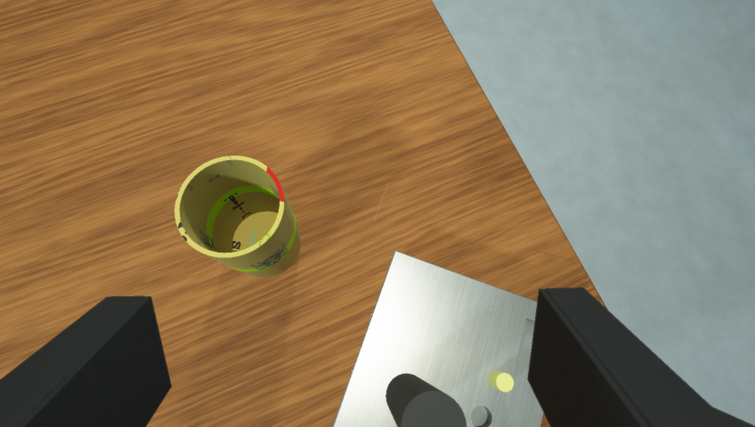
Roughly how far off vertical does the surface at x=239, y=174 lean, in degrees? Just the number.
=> 1
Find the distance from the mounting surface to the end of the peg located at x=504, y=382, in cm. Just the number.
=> 1
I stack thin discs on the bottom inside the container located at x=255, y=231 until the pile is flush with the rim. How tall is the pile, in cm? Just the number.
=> 6
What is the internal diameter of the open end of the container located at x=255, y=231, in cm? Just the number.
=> 4
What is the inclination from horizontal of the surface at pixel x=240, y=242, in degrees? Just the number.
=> 0
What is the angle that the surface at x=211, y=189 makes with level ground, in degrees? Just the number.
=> 89
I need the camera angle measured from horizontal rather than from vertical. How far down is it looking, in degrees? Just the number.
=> 73
